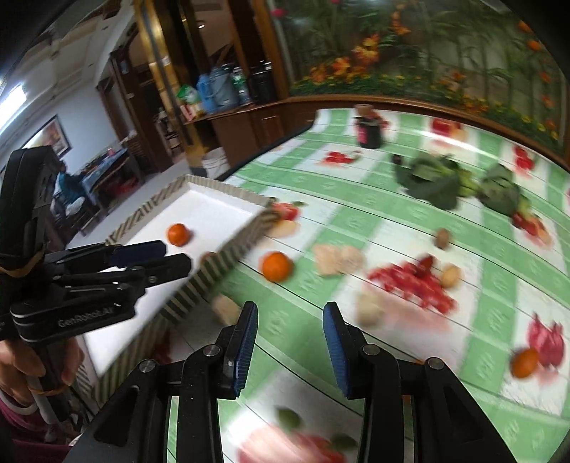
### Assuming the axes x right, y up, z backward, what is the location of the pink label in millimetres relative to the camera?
[150, 238, -376]

